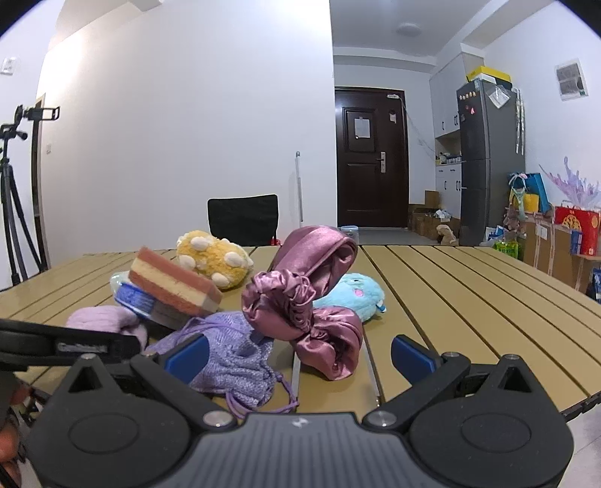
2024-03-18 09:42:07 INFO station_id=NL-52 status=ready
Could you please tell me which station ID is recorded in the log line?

The recorded station ID is NL-52.

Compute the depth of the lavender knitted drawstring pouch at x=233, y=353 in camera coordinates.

0.17 m

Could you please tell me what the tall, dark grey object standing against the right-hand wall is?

It is a refrigerator.

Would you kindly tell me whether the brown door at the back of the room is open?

No, the door is closed.

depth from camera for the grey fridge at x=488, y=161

2.02 m

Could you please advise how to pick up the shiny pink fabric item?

Pinch a fold gently and lift

